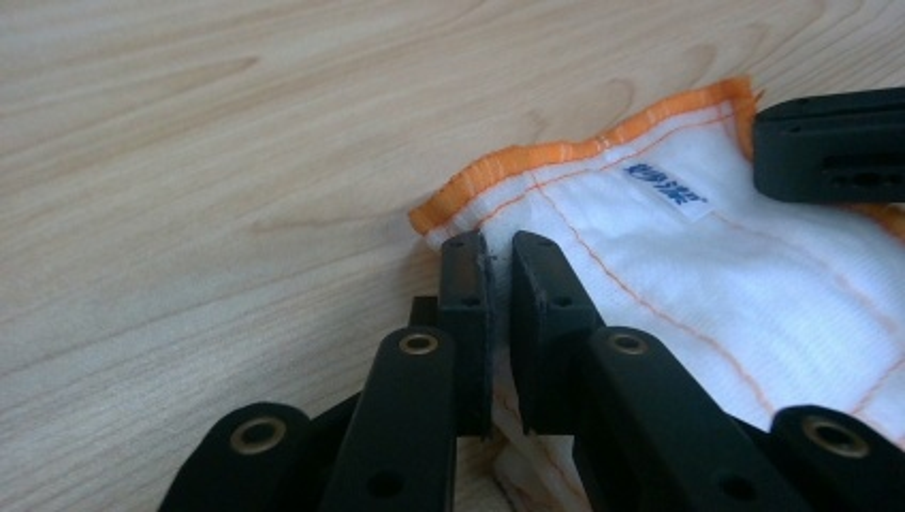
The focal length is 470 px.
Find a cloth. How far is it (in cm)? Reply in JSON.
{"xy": [758, 280], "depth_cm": 10.2}
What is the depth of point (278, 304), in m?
0.116
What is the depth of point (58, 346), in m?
0.104
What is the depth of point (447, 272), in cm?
8.7
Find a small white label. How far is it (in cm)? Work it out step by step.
Location: (671, 188)
Endpoints: (635, 164), (704, 214)
Size in pixels = sqrt((704 - 635)^2 + (214 - 164)^2) = 85 px
Physical size ≈ 2.4 cm
Depth = focal length * physical size / size in pixels = 470 * 2.4 / 85 = 13.3 cm
